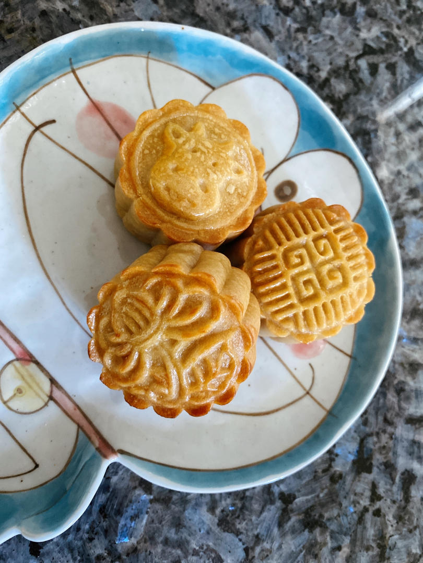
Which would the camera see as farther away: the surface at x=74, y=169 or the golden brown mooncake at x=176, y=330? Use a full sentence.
Between the surface at x=74, y=169 and the golden brown mooncake at x=176, y=330, the more distant from the lens is the surface at x=74, y=169.
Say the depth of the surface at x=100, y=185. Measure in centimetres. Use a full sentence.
From the viewpoint of this photo, the surface at x=100, y=185 is 21.0 cm away.
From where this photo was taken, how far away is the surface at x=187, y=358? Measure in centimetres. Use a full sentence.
The distance between the lens and the surface at x=187, y=358 is 16.9 cm.
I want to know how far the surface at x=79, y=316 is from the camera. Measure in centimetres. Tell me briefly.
The surface at x=79, y=316 sits 20.6 cm from the camera.
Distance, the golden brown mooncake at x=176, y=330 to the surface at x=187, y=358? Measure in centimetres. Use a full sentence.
The golden brown mooncake at x=176, y=330 and the surface at x=187, y=358 are 1.0 cm apart.
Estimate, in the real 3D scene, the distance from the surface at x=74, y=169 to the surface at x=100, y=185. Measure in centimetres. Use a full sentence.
Measured in 3D, the distance from the surface at x=74, y=169 to the surface at x=100, y=185 is 1.2 cm.
